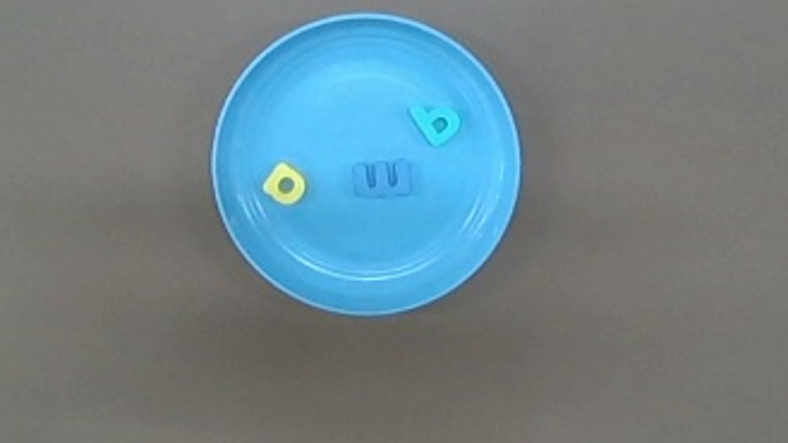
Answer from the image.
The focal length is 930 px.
Looking at the blue plate seen at (324, 266), how wide is it?
[A] 0.141 m [B] 0.199 m
[B]
Give me the range from the camera to the blue plate seen at (324, 266).
[A] 0.188 m [B] 1.145 m [C] 0.627 m [D] 0.344 m
[C]
